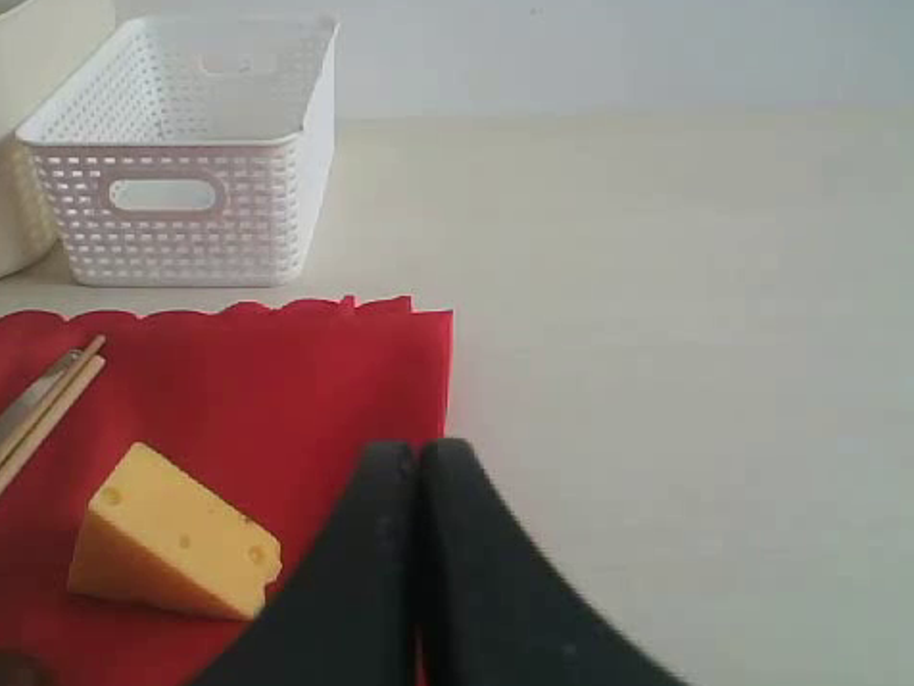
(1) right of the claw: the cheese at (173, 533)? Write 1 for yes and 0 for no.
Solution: 0
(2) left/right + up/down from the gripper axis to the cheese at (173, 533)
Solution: 0.079m left / 0.133m down
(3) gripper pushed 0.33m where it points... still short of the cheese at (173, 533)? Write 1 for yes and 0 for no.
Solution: 0
